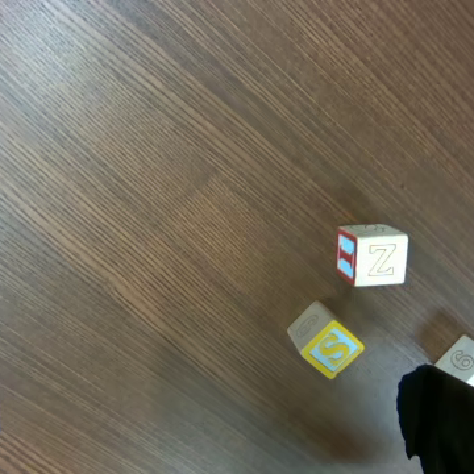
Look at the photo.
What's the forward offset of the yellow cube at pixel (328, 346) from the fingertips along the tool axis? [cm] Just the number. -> 12.9
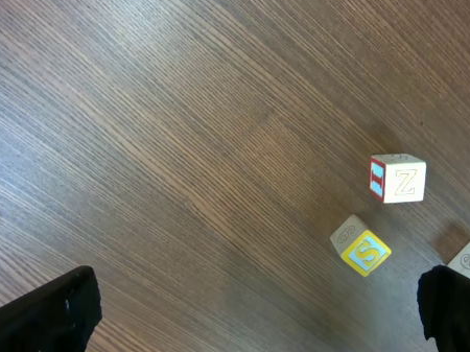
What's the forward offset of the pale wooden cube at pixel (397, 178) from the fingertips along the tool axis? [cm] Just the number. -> 14.3
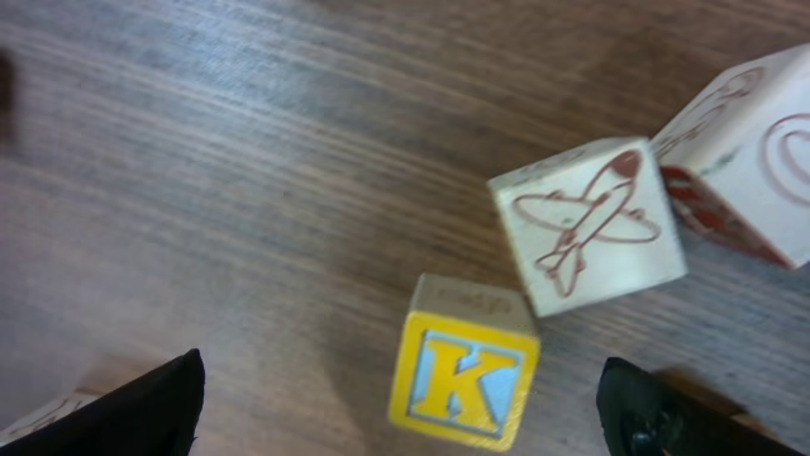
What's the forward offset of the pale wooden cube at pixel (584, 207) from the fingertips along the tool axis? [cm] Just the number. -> 0.5
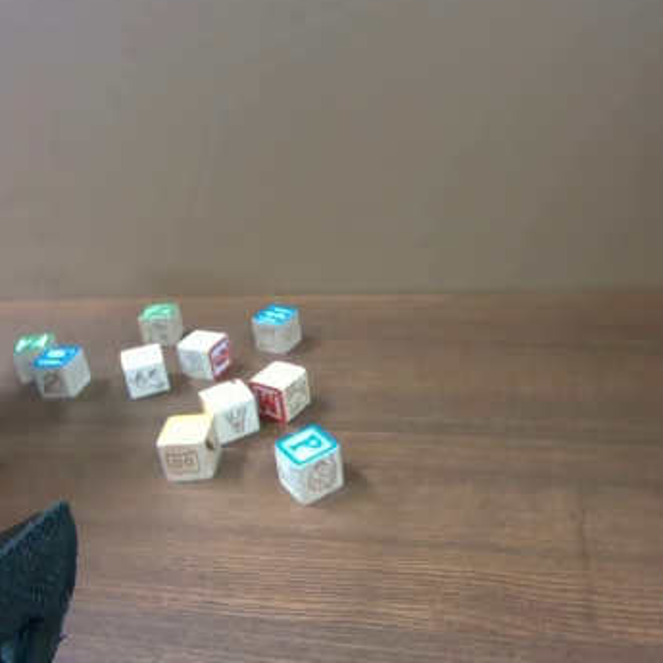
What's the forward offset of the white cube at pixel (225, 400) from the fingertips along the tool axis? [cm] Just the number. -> 29.0
